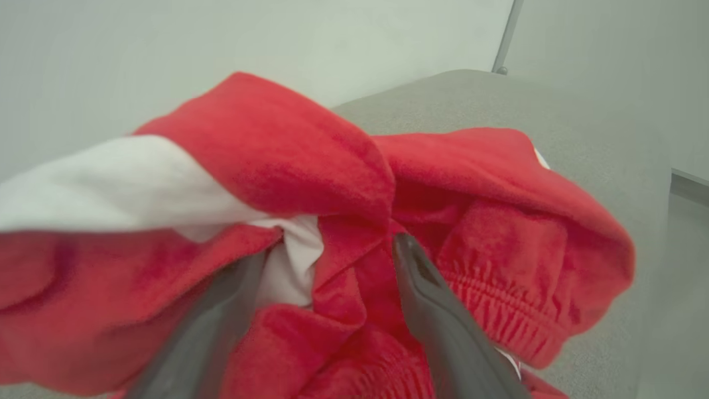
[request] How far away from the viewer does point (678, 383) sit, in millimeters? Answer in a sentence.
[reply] The estimated depth of point (678, 383) from the camera is 593 millimetres.
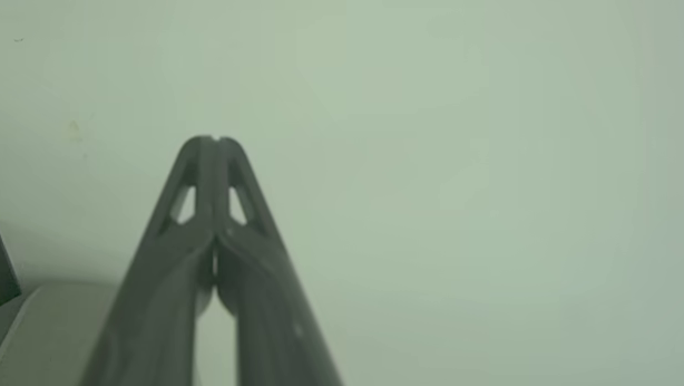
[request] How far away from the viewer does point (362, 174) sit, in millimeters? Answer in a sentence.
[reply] The estimated depth of point (362, 174) from the camera is 719 millimetres.
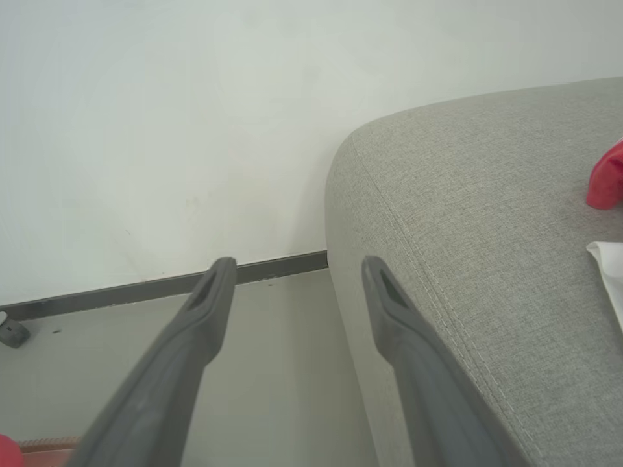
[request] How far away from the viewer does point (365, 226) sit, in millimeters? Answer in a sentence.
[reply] The estimated depth of point (365, 226) from the camera is 291 millimetres.
